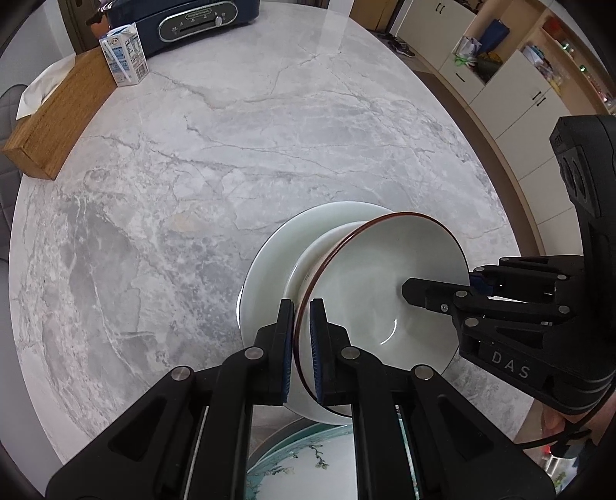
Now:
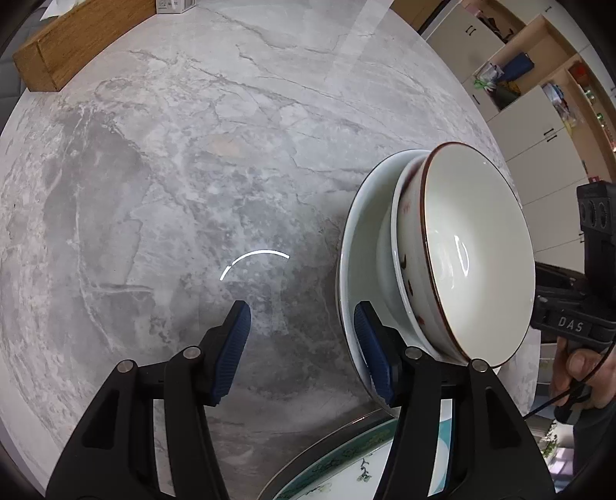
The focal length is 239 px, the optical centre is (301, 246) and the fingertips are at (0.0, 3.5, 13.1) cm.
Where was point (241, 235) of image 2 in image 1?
[203, 291]
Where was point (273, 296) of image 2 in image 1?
[231, 330]
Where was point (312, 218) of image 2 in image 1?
[252, 269]
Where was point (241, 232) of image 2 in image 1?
[203, 288]
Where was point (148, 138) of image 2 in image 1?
[131, 224]
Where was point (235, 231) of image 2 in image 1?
[199, 288]
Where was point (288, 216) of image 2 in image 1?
[234, 272]
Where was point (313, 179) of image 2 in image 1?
[251, 237]
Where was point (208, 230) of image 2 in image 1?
[182, 290]
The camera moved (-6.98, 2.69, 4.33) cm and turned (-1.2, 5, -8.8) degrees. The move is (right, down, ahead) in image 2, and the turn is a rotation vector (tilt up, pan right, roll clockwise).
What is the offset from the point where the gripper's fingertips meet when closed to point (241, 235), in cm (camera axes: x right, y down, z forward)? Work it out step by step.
Match in image 1: (203, 291)
Lens distortion: too large to triangulate
Depth ≈ 14.3 cm
Right of the camera = (x − centre x) × depth / focal length = (241 − 301) × 14.3 / 239 = -3.6 cm
Down from the camera = (y − centre y) × depth / focal length = (235 − 246) × 14.3 / 239 = -0.7 cm
Offset = (right, down, depth) − fingertips = (-3.6, -0.7, 14.3) − (0.0, 3.5, 13.1) = (-3.6, -4.2, 1.2) cm
Would the fingertips close on that exact spot? no
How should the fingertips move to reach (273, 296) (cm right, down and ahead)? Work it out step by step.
Match in image 1: (231, 330)
Lens distortion: too large to triangulate
Depth ≈ 14.0 cm
Right of the camera = (x − centre x) × depth / focal length = (273 − 301) × 14.0 / 239 = -1.6 cm
Down from the camera = (y − centre y) × depth / focal length = (296 − 246) × 14.0 / 239 = 2.9 cm
Offset = (right, down, depth) − fingertips = (-1.6, 2.9, 14.0) − (0.0, 3.5, 13.1) = (-1.6, -0.6, 0.9) cm
Would the fingertips close on that exact spot? maybe
